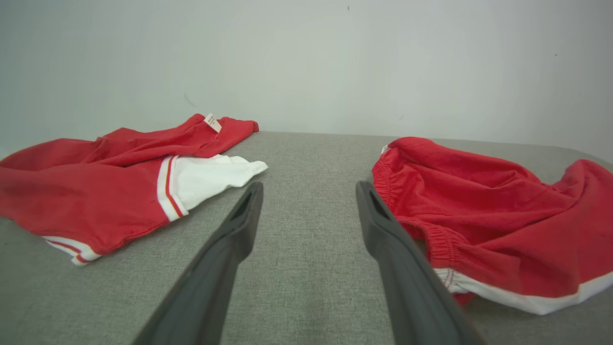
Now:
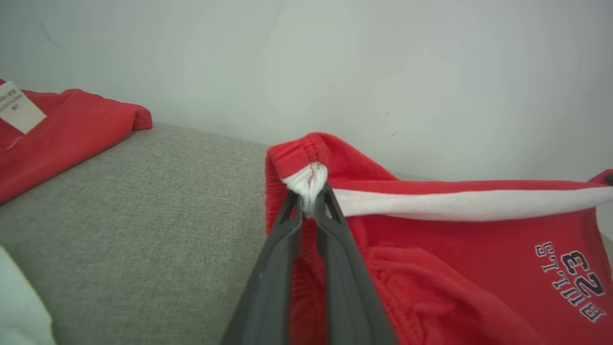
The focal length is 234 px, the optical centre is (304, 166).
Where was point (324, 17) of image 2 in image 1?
[334, 53]
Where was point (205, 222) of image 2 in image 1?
[296, 150]
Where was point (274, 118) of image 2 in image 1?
[317, 122]
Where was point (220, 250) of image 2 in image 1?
[305, 156]
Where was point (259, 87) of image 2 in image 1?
[304, 105]
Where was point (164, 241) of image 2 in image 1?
[284, 155]
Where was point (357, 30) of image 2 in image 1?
[357, 55]
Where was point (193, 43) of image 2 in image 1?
[263, 88]
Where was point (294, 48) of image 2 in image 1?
[321, 76]
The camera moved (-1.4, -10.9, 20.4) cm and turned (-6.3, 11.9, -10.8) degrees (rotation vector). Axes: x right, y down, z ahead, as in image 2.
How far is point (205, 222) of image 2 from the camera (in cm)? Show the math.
Match in image 1: (296, 150)
Lens distortion: small
Corrected for the turn = (296, 150) rotated by (6.3, -11.9, 10.8) degrees = (252, 117)
Disparity in y = 117 − 222 = -105 px
Pixels from centre = 117 − 166 = -49 px
Depth = (focal length × move down − pixels from centre × move ahead) / disparity = (234 × (-10.9) − (-49) × 20.4) / (-105) = (-2550.6 − (-999.6)) / (-105) = -1551 / (-105) = 14.8 cm
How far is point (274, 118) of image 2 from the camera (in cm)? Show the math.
Match in image 1: (317, 122)
Lens distortion: small
Corrected for the turn = (317, 122) rotated by (6.3, -11.9, 10.8) degrees = (279, 93)
Disparity in y = 93 − 118 = -25 px
Pixels from centre = 93 − 166 = -73 px
Depth = (focal length × move down − pixels from centre × move ahead) / disparity = (234 × (-10.9) − (-73) × 20.4) / (-25) = (-2550.6 − (-1489.2)) / (-25) = -1061.4 / (-25) = 42.5 cm
